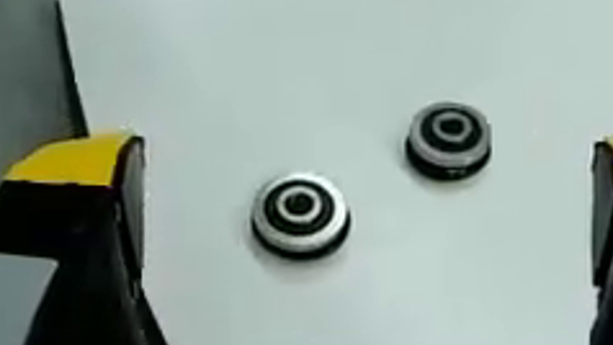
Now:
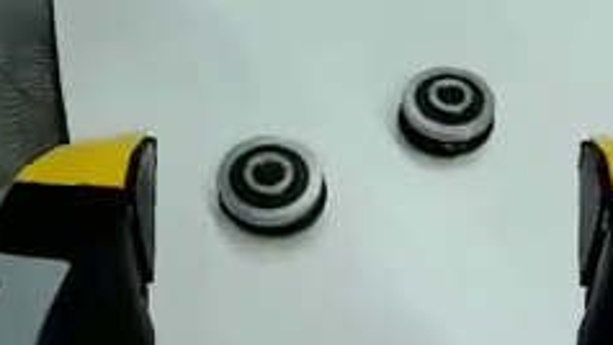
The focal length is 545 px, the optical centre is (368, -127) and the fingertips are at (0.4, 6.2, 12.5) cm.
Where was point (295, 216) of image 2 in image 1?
[323, 241]
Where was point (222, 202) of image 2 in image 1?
[256, 230]
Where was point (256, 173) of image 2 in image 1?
[287, 205]
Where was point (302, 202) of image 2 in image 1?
[329, 229]
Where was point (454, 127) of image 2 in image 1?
[456, 154]
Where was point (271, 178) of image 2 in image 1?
[301, 209]
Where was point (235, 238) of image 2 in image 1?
[269, 262]
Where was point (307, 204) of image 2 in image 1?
[334, 231]
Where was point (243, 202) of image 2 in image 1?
[276, 230]
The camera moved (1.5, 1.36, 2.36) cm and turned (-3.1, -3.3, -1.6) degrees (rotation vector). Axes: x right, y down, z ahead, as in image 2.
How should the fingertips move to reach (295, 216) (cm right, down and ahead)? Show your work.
Match in image 1: (323, 241)
Lens distortion: large, but it mostly cancels out here
With the camera's turn undone = (323, 241) rotated by (3.1, 3.3, 1.6) degrees = (346, 197)
Parallax in x = 346 - 295 = 51 px
Pixels from centre = 346 - 368 = -22 px
Depth = (focal length * move right - pixels from centre * move ahead) / parallax = (545 * 1.5 - (-22) * 2.36) / 51 = (817.5 - (-51.92)) / 51 = 869.42 / 51 = 17.0 cm
Right of the camera: about -2.7 cm
Down from the camera: about 12.5 cm
Offset = (right, down, depth) - fingertips = (-2.7, 12.5, 17.0) - (0.4, 6.2, 12.5) = (-3.1, 6.3, 4.5) cm
Between the fingers? no
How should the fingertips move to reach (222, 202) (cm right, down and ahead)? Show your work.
Match in image 1: (256, 230)
Lens distortion: large, but it mostly cancels out here
With the camera's turn undone = (256, 230) rotated by (3.1, 3.3, 1.6) degrees = (282, 183)
Parallax in x = 282 - 222 = 60 px
Pixels from centre = 282 - 368 = -86 px
Depth = (focal length * move right - pixels from centre * move ahead) / parallax = (545 * 1.5 - (-86) * 2.36) / 60 = (817.5 - (-202.96)) / 60 = 1020.46 / 60 = 17.0 cm
Right of the camera: about -5.4 cm
Down from the camera: about 12.2 cm
Offset = (right, down, depth) - fingertips = (-5.4, 12.2, 17.0) - (0.4, 6.2, 12.5) = (-5.8, 6.0, 4.5) cm
Between the fingers? no
